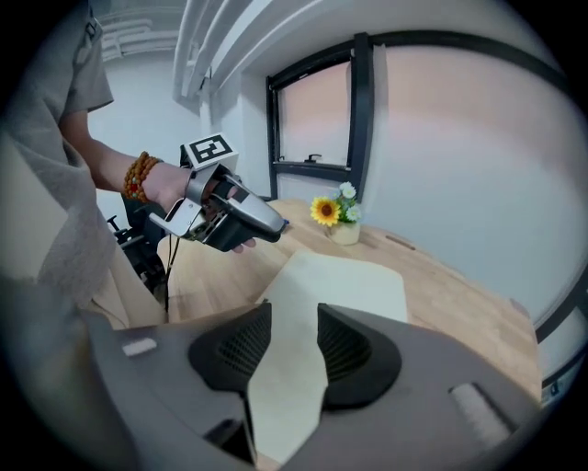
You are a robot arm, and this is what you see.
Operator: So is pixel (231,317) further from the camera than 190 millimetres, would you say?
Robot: no
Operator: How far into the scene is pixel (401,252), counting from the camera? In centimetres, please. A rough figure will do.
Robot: Roughly 40 centimetres.
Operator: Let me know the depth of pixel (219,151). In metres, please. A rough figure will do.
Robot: It's 0.16 metres away.
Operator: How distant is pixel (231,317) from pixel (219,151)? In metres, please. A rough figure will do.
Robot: Around 0.20 metres.
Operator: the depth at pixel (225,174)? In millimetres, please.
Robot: Pixel (225,174) sits about 169 millimetres away.
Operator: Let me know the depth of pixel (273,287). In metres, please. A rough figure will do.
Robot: Pixel (273,287) sits about 0.30 metres away.
